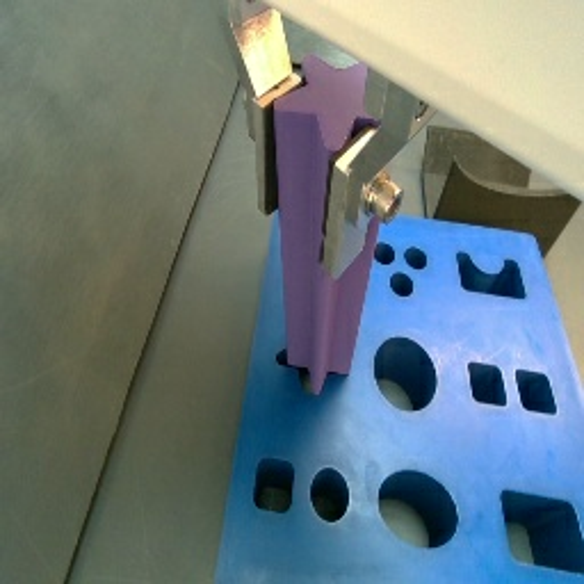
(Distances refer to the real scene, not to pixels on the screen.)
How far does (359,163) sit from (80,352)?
239 mm

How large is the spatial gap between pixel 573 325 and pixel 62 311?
43.9 cm

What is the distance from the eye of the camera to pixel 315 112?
126 mm

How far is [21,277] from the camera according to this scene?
0.243m

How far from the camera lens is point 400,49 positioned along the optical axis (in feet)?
0.235

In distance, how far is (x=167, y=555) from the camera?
240 millimetres

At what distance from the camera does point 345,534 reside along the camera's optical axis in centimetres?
20.2

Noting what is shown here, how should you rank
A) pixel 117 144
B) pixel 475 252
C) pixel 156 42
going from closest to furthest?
pixel 475 252 < pixel 117 144 < pixel 156 42

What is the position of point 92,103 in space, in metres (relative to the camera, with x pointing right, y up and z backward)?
(-0.172, 0.128, -0.315)

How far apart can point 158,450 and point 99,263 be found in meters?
0.122

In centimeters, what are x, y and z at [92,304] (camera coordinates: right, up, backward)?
(-15.0, -0.6, -27.7)

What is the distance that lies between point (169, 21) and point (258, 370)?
35.2cm

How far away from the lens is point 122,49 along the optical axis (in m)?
0.355

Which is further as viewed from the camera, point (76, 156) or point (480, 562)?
point (76, 156)

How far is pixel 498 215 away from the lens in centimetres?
34.2

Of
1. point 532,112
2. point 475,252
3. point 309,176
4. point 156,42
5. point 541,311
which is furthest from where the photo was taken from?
point 156,42

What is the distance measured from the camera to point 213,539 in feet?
0.804

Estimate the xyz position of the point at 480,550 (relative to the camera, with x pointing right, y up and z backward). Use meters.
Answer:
(0.110, -0.108, -0.199)

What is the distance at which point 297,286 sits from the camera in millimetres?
181

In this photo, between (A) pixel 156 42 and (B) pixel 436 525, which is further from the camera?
(A) pixel 156 42

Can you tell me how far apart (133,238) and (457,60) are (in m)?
0.303

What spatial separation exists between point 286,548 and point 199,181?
0.304 meters

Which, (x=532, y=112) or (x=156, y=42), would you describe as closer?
(x=532, y=112)
